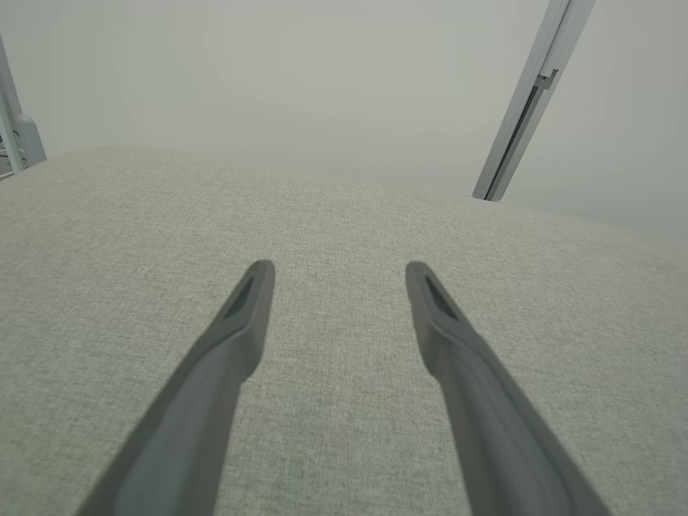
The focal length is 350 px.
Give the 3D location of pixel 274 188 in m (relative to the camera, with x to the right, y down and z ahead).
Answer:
(-0.074, -0.074, 0.372)

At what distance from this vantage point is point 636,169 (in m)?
0.67

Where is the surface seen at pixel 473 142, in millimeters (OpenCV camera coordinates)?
(257, -229, 680)

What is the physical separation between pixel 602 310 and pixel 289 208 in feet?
0.92

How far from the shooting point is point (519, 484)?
0.173ft

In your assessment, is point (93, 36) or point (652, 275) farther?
point (93, 36)

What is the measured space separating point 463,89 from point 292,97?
0.32 m

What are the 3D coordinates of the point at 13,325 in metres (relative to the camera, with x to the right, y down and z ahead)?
(-0.183, 0.037, 0.193)

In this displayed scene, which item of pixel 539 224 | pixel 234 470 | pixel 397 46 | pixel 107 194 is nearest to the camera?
pixel 234 470

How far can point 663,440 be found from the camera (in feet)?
0.63

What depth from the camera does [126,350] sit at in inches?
7.45

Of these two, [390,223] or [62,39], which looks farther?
[62,39]

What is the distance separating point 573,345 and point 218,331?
25.0 cm

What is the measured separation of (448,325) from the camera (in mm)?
79

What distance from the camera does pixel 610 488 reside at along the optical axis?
0.554 feet

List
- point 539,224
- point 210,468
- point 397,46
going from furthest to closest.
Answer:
point 397,46, point 539,224, point 210,468

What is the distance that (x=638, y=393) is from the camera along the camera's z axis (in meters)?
0.21

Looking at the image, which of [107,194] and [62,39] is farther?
[62,39]

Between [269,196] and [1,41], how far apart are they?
786 mm

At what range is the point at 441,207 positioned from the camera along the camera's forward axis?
40.0 centimetres

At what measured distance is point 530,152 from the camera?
26.72 inches

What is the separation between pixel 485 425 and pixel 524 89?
28.10 inches
